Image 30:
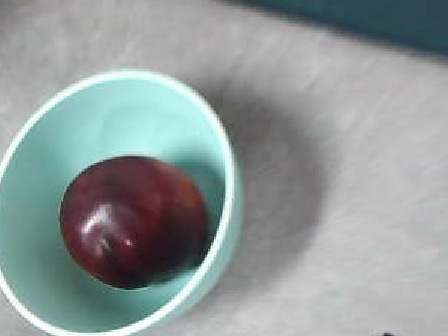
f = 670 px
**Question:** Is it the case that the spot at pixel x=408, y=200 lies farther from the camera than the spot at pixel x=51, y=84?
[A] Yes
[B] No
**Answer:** [B] No

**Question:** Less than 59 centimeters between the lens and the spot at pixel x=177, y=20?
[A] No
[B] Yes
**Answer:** [B] Yes

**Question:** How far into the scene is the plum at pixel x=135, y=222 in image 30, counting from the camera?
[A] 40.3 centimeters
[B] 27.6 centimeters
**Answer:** [B] 27.6 centimeters

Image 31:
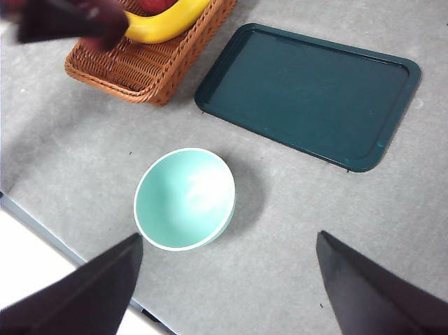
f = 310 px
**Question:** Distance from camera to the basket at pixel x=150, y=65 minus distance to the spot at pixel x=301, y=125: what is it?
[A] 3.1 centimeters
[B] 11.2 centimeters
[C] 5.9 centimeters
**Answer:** [B] 11.2 centimeters

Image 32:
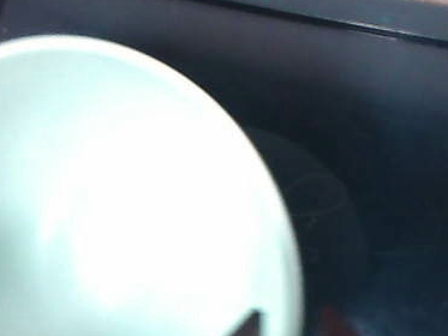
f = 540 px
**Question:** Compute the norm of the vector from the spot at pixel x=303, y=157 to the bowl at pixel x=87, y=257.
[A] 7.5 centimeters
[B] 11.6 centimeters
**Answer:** [A] 7.5 centimeters

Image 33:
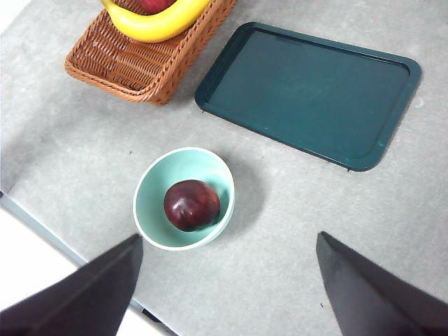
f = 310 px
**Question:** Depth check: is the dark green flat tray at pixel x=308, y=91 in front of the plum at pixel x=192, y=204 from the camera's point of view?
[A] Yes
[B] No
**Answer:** [B] No

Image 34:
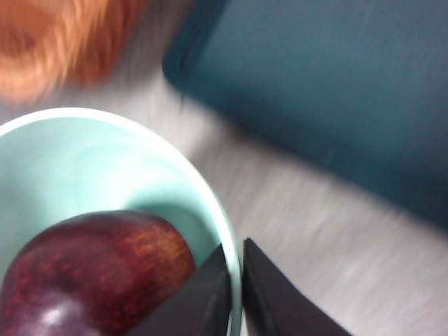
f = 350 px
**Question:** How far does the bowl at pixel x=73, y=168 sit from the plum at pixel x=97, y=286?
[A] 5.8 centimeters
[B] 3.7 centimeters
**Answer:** [A] 5.8 centimeters

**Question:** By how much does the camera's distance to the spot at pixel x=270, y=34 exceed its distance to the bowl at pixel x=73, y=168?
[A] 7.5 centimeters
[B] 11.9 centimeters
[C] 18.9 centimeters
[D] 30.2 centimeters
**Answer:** [A] 7.5 centimeters

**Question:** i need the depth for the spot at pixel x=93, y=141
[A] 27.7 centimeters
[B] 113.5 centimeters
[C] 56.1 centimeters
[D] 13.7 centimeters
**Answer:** [D] 13.7 centimeters

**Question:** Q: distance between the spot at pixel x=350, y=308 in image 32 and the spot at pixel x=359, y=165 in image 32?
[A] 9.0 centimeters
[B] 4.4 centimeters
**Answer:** [B] 4.4 centimeters

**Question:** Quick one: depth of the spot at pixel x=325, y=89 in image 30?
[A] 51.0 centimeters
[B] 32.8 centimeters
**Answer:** [B] 32.8 centimeters

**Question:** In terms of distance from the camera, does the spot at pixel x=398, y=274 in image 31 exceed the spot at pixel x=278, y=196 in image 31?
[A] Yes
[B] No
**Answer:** [B] No

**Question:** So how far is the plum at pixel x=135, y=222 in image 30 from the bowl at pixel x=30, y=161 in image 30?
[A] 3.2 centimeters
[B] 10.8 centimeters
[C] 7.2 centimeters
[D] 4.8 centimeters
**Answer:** [C] 7.2 centimeters

